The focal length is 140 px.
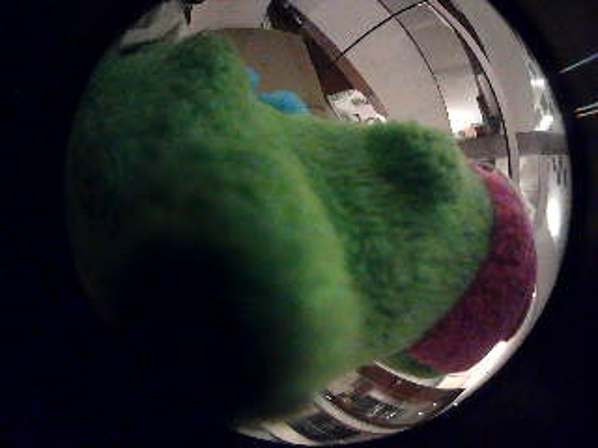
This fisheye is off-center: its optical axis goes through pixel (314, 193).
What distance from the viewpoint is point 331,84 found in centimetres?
304.8

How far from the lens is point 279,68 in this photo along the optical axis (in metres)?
0.481

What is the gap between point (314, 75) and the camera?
57.8 cm

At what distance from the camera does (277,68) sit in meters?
0.476

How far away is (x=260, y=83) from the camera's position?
17.55 inches

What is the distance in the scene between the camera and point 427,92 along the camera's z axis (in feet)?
7.157
